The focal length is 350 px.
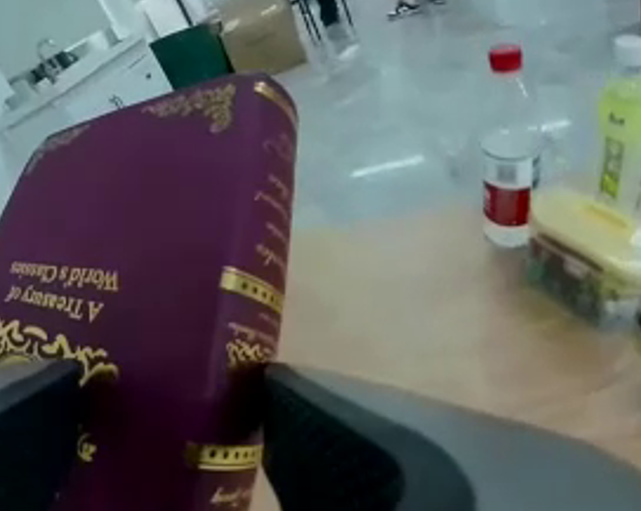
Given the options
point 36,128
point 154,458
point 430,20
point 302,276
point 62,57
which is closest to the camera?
point 154,458

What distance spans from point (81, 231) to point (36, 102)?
1.545 meters

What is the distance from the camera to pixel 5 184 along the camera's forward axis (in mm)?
1188

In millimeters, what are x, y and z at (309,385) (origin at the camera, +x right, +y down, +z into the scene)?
(-1, 30, 84)

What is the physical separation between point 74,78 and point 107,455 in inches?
63.04

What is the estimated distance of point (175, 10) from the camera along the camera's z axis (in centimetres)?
307.5

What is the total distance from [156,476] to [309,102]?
2.122 meters

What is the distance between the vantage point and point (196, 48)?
7.020 ft

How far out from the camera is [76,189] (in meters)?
0.105

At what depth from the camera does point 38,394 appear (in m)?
0.060

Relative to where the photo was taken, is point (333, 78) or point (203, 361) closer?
point (203, 361)

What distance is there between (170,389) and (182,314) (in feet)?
0.067

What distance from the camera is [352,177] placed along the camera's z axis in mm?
1400

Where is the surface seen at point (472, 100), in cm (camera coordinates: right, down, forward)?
(69.5, -63.6, 152.9)

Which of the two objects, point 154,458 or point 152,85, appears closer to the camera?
point 154,458

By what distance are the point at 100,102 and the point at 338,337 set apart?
1.546 m

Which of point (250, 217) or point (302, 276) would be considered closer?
point (250, 217)

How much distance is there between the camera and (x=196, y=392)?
0.281 ft

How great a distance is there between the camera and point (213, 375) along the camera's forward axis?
0.087 m

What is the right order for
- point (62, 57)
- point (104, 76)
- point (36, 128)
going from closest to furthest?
point (36, 128) → point (104, 76) → point (62, 57)

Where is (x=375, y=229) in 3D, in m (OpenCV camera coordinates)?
(0.078, -0.035, 0.528)

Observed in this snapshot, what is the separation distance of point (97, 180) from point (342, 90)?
6.851 ft

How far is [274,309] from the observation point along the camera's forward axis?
0.347ft
